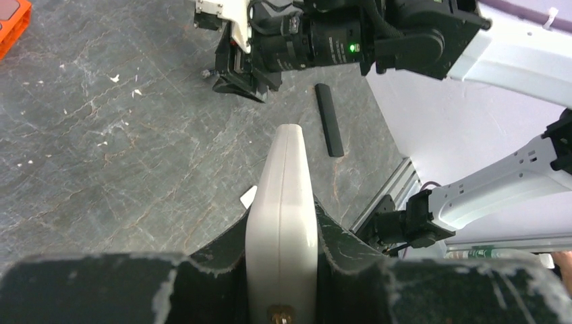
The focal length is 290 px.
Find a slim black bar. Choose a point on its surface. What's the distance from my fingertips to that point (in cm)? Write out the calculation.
Where the fingertips would meet: pixel (286, 199), depth ≈ 14.9 cm
Slim black bar: pixel (334, 144), depth ≈ 56.5 cm
Forward = object depth − fingertip depth = 56.5 − 14.9 = 41.6 cm
Right of the fingertips ≈ 8.7 cm
Down from the fingertips ≈ -5.4 cm
Straight-line distance = √(forward² + right² + down²) = √(41.6² + 8.7² + (-5.4)²) = 42.8 cm
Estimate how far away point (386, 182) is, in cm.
69.7
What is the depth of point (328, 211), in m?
0.51
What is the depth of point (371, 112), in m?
0.73
